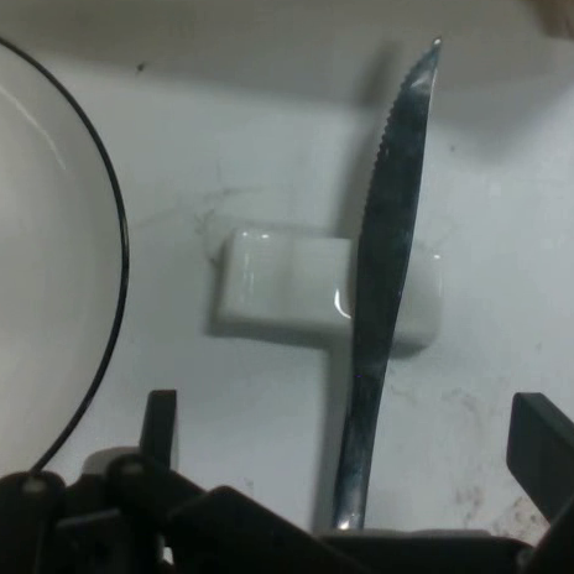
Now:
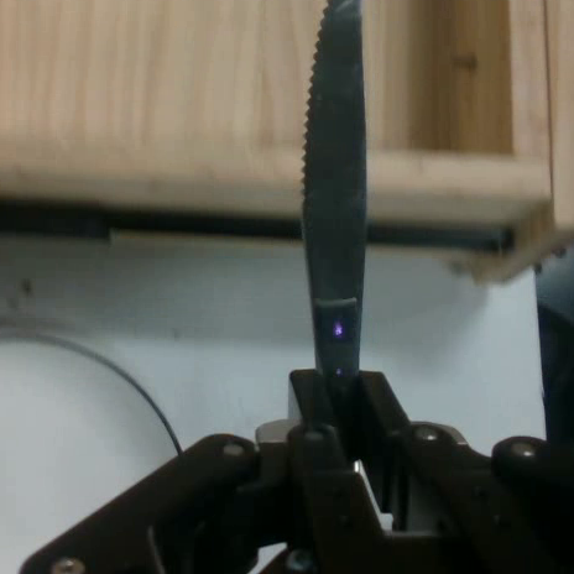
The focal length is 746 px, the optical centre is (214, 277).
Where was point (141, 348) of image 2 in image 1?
[89, 79]
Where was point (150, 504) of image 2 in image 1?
on the gripper
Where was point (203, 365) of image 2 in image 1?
[173, 113]
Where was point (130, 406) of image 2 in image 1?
[59, 141]
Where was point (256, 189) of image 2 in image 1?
out of view
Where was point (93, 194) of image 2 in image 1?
out of view
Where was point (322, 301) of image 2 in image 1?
moved
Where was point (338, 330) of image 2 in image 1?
moved
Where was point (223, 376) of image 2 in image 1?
[198, 132]
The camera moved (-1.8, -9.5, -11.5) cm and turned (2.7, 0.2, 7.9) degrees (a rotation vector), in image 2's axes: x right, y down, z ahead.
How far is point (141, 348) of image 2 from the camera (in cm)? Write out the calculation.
Same point in image 1: (89, 79)
Lens distortion: small
Without the rotation = (89, 79) rotated by (-2.7, -0.2, -7.9) degrees = (64, 135)
Disparity in y = 135 − 348 = -213 px
Pixels from centre = 135 − 277 = -142 px
Depth = (focal length × move down − pixels from centre × move ahead) ÷ disparity = (746 × (-9.5) − (-142) × (-11.5)) ÷ (-213) = (-7087 − 1633) ÷ (-213) = -8720 ÷ (-213) = 40.9 cm
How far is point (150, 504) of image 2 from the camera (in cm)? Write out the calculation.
Same point in image 1: it moves with the camera, so can't triangulate
Depth by eye ≈ 11.5 cm
